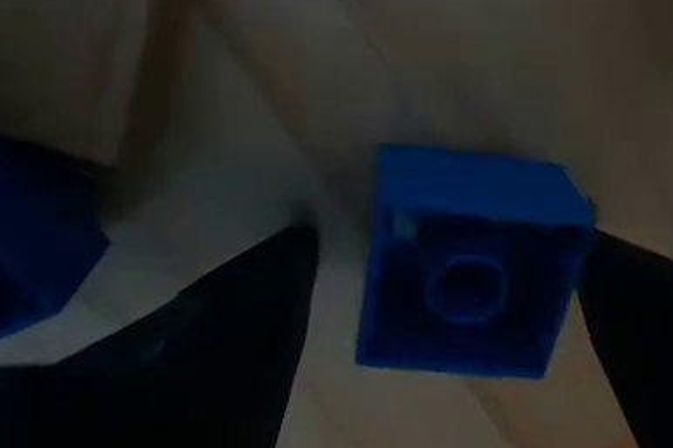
> Could you work out the full three-part move from my fingertips to the small blue brick at x=482, y=241? A rough figure will do.
Right by 0 cm, then up by 1 cm, then back by 2 cm
